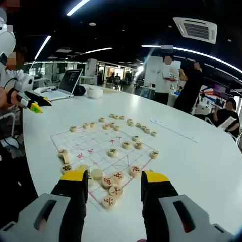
(1) Given the spot at pixel 118,212 and the thin gridded chessboard near 96,151, return the one farther from the camera.
Solution: That's the thin gridded chessboard near 96,151.
(2) What's the camera depth reading for the spot at pixel 40,131?
Solution: It's 313 millimeters away.
(3) The spot at pixel 131,160 is it farther from camera than the spot at pixel 107,206? Write 1 for yes and 0 for no.
Solution: 1
(4) Guess how far the spot at pixel 35,175 is from the lens.
Solution: 159 millimeters from the camera.
(5) Hey, which is nearer the camera, the spot at pixel 153,185 or the spot at pixel 136,110?
Solution: It's the spot at pixel 153,185.
